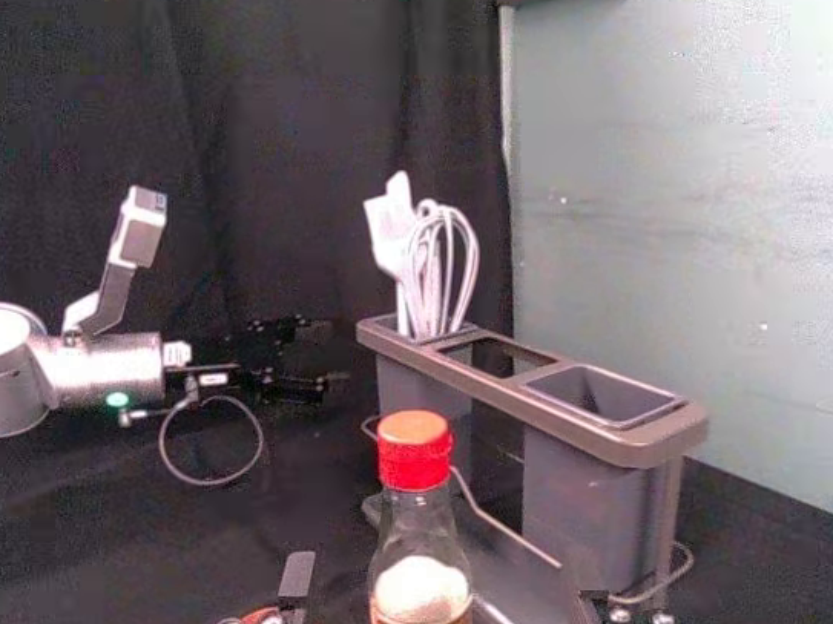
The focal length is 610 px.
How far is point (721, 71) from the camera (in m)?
0.726
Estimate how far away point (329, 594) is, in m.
0.409
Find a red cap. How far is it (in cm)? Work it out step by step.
Pixel: (414, 437)
Opposite edges: (414, 411), (414, 489)
Apparent size = 489 - 411 = 78 px
Real size ~ 3.3 cm
Distance = focal length * real size / apparent size = 610 * 3.3 / 78 = 25.8 cm
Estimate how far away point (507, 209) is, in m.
1.035
